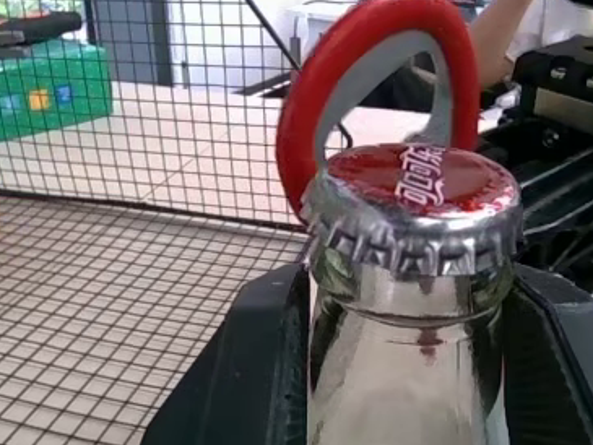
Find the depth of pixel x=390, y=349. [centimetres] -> 8.2
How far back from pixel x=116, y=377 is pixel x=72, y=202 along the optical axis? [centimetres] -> 17.4
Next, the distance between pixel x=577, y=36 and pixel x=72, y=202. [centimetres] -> 39.2
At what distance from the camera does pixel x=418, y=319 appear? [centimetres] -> 7.9
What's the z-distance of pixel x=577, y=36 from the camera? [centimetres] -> 16.7
